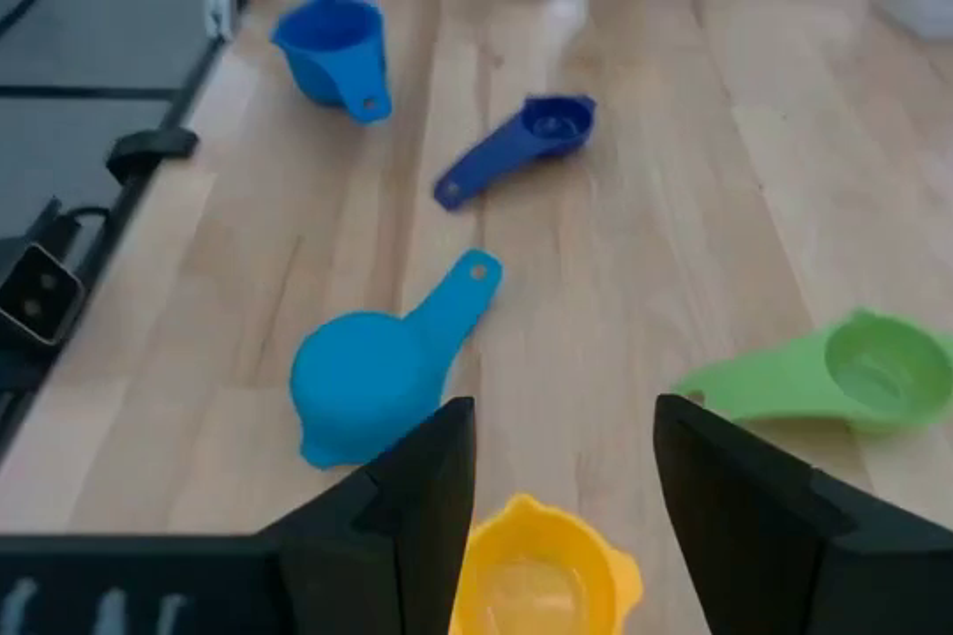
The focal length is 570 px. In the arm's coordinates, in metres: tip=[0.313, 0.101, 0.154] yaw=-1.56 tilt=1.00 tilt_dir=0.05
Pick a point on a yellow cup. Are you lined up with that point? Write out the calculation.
Yellow cup: pixel (549, 582)
Where the gripper would land if it went straight down: (552, 590)
Gap right in the image ≈ -0.001 m
Gap up in the image ≈ 0.003 m
Image right, in the arm's axes = (cos(yaw), sin(yaw)) = (cos(-1.56), sin(-1.56)) = (0.011, -1.000)
Image up, in the arm's axes = (-sin(yaw), cos(yaw)) = (1.000, 0.011)
Move = gap right × image right + gap up × image up = -0.001 × (0.011, -1.000) + 0.003 × (1.000, 0.011) = (0.003, 0.001) m
Goal = tip + move = (0.313, 0.101) + (0.003, 0.001) = (0.316, 0.102) m
Distance to move = √(0.003² + 0.001²) = 0.003 m
Lined up (within 0.02 m)? 0.003 < 0.02, so yes
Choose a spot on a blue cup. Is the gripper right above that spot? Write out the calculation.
Blue cup: pixel (330, 34)
Where the gripper would land if it went straight down: (552, 590)
Gap right in the image ≈ -0.152 m
Gap up in the image ≈ 0.385 m
Image right, in the arm's axes = (cos(yaw), sin(yaw)) = (cos(-1.56), sin(-1.56)) = (0.011, -1.000)
Image up, in the arm's axes = (-sin(yaw), cos(yaw)) = (1.000, 0.011)
Move = gap right × image right + gap up × image up = -0.152 × (0.011, -1.000) + 0.385 × (1.000, 0.011) = (0.383, 0.156) m
Goal = tip + move = (0.313, 0.101) + (0.383, 0.156) = (0.696, 0.257) m
Distance to move = √(0.383² + 0.156²) = 0.414 m
Lined up (within 0.02 m)? 0.414 ≥ 0.02, so no
